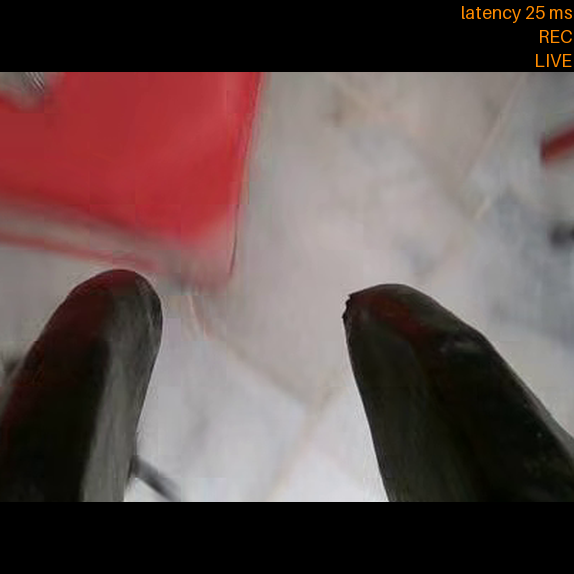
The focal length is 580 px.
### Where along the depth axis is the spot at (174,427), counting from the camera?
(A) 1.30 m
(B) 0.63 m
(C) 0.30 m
B

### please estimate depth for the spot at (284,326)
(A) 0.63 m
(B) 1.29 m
A

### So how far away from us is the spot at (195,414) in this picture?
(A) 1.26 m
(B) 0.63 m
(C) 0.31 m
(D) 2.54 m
B

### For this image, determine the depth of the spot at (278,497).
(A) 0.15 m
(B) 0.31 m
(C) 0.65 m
C

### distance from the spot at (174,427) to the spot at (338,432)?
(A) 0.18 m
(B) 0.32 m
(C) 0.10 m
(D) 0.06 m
A

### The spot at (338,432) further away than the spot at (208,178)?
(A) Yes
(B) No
A

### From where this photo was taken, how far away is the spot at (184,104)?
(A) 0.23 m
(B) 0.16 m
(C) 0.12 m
B

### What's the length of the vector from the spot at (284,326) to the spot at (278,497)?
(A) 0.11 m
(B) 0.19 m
B

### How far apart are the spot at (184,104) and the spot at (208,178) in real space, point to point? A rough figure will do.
0.02 m

